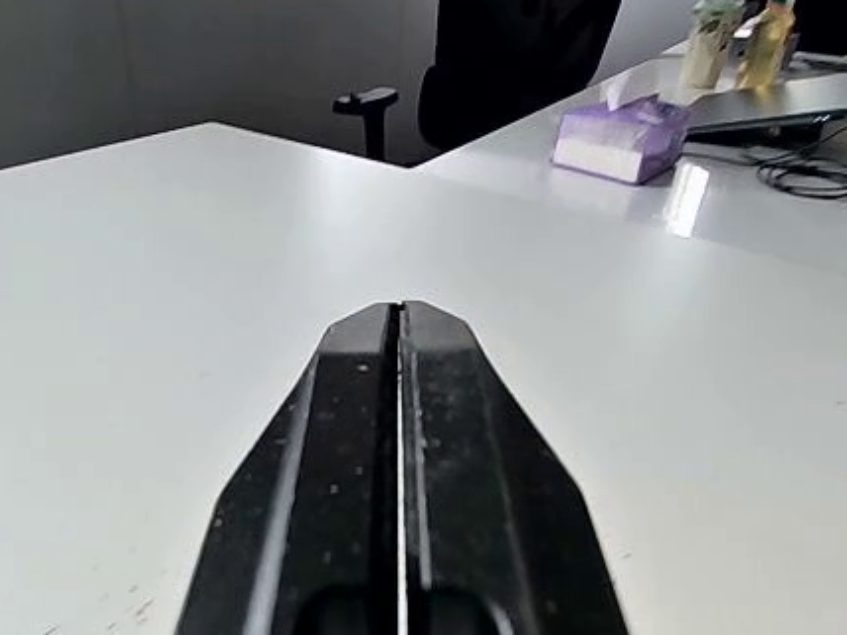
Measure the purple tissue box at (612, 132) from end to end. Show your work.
Actual size ≈ 12.4 cm
Edges: (563, 120), (680, 150)
Size in the image = √((680 − 563)² + (150 − 120)²) = 121 px
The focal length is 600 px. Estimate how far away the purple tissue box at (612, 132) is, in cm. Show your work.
Depth = focal length × actual size ÷ size in the image = 600 × 12.4 ÷ 121 = 61.5 cm
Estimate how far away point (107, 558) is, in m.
0.206
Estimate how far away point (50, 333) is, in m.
0.321
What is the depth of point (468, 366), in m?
0.073
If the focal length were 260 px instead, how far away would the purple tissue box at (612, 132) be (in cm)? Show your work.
Depth = focal length × actual size ÷ size in the image = 260 × 12.4 ÷ 121 = 26.6 cm
